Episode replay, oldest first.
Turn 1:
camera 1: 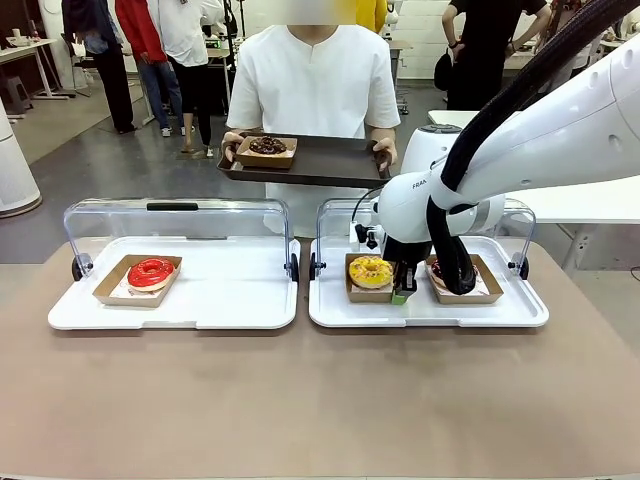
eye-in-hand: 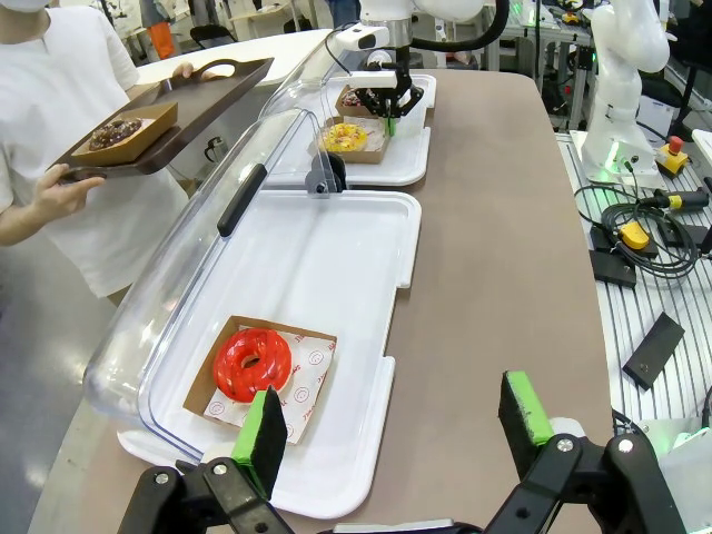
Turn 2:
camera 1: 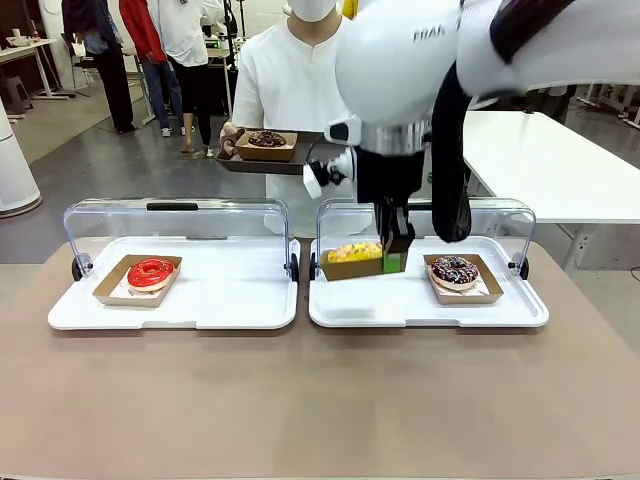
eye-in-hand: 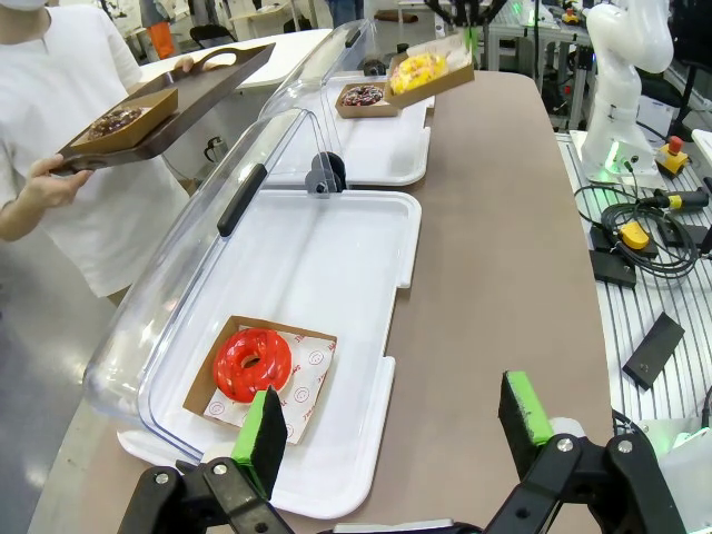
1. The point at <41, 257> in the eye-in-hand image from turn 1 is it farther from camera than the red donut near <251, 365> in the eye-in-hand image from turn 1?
Yep
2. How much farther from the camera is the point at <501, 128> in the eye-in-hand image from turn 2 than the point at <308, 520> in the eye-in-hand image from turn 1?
413 mm
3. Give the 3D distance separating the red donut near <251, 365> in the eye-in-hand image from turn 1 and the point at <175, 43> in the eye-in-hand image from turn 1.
4722 mm
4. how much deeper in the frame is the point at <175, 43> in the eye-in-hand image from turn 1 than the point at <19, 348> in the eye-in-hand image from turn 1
2095 mm
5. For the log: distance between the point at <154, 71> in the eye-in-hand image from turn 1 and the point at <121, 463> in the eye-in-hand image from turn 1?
1785 mm
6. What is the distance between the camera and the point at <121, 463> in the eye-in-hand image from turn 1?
393 mm
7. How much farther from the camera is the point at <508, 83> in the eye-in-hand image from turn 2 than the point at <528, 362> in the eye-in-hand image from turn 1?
468 mm
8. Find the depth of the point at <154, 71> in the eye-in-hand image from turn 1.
1567 mm
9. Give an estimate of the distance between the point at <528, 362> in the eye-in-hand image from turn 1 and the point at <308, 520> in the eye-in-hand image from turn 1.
291 mm
